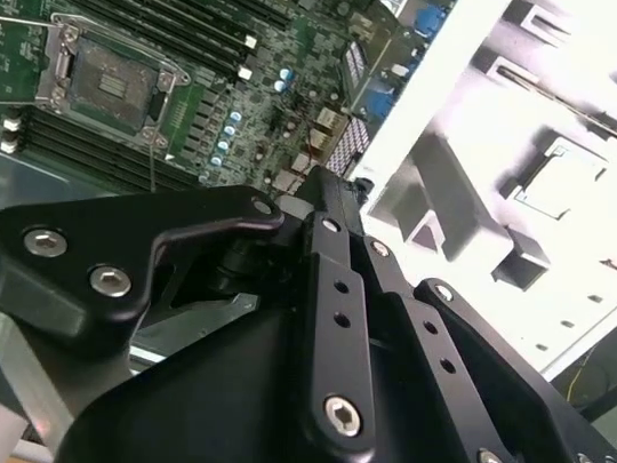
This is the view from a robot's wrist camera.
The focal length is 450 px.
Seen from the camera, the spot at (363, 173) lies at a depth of 20 cm.
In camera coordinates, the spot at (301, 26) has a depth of 31 cm.
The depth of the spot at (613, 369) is 168 cm.
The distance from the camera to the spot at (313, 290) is 9 cm.
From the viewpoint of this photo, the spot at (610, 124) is 35 cm away.
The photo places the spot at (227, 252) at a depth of 10 cm.
